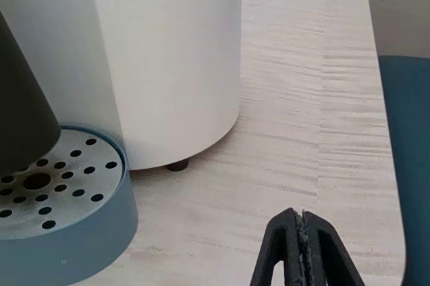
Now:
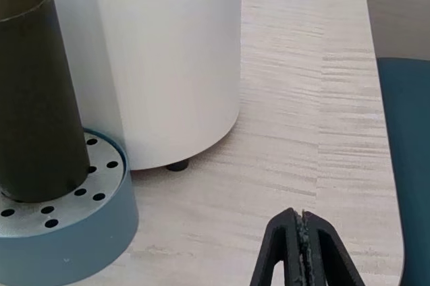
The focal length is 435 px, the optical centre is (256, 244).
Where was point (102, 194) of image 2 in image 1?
[101, 195]
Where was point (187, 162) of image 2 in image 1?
[187, 161]
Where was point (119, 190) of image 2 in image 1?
[118, 191]
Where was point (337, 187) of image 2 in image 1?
[338, 186]
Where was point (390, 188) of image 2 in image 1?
[392, 188]
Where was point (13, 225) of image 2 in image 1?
[9, 226]
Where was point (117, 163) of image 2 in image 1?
[116, 163]
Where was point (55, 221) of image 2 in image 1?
[53, 222]
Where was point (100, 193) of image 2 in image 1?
[99, 194]
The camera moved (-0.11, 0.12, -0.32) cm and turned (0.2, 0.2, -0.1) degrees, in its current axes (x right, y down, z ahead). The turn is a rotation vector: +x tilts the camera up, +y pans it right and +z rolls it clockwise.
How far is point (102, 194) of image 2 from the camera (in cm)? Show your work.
Match in image 1: (101, 195)
Lens distortion: small
Corrected for the turn = (101, 195) rotated by (-0.2, -0.2, 0.1) degrees = (99, 196)
Shift in x = 99 - 102 = -3 px, too small to triangulate
Estimated depth ≈ 28.4 cm
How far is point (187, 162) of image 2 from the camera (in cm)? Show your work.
Match in image 1: (187, 161)
Lens distortion: small
Corrected for the turn = (187, 161) rotated by (-0.2, -0.2, 0.1) degrees = (186, 162)
Shift in x = 186 - 187 = -1 px, too small to triangulate
Estimated depth ≈ 38.8 cm
